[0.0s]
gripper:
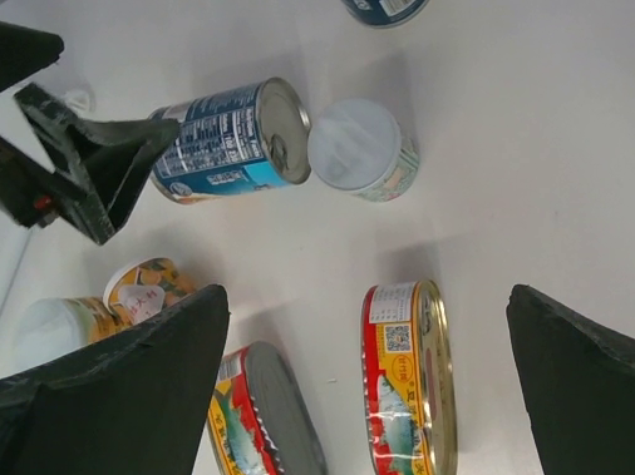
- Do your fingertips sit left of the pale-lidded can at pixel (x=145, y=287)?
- Nope.
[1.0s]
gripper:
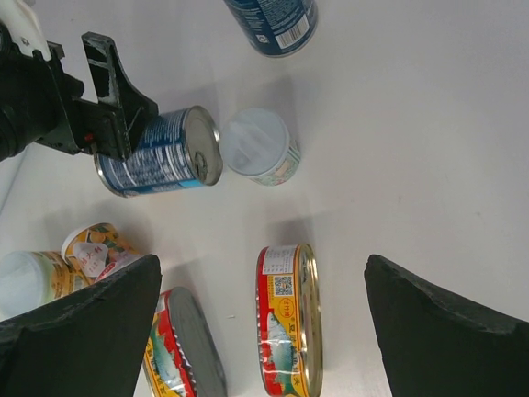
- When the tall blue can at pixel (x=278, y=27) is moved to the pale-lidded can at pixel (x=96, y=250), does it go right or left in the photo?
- Left.
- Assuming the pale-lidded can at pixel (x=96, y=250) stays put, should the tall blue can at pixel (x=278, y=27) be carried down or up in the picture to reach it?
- Down.
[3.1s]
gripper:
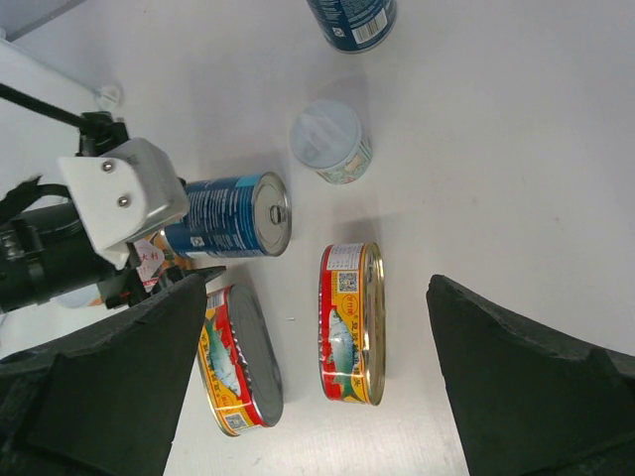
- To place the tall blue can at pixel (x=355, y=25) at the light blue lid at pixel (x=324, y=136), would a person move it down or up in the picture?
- Down.
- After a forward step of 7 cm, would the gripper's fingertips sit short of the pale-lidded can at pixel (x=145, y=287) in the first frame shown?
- Yep.
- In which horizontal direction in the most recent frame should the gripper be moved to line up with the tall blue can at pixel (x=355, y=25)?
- Right.
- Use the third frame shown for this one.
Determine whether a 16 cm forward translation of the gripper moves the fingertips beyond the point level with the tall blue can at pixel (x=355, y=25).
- Nope.
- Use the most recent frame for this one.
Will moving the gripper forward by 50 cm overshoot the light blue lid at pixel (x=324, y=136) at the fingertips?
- Yep.
